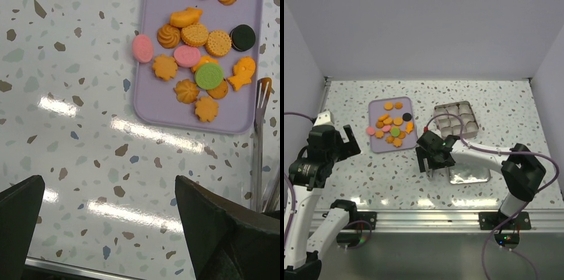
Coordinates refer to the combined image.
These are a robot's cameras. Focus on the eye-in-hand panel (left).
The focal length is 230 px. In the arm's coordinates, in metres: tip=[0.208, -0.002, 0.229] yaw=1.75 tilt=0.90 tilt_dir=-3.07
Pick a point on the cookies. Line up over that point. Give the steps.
Cookies: at (196, 55)
Spot straight below the gripper: (95, 164)
Error right in the image: about 0.164 m
Error up in the image: about 0.181 m
Image right, in the arm's axes = (cos(yaw), sin(yaw)) = (cos(1.75), sin(1.75)) = (-0.178, 0.984)
Image up, in the arm's axes = (-sin(yaw), cos(yaw)) = (-0.984, -0.178)
Move = error right * image right + error up * image up = 0.164 * (-0.178, 0.984) + 0.181 * (-0.984, -0.178) = (-0.207, 0.129) m
Target = tip + move = (0.208, -0.002) + (-0.207, 0.129) = (0.001, 0.127) m
Length of the move = sqrt((-0.207)^2 + 0.129^2) = 0.244 m
Lined up to begin with (within 0.02 m)? 0.244 >= 0.02, so no
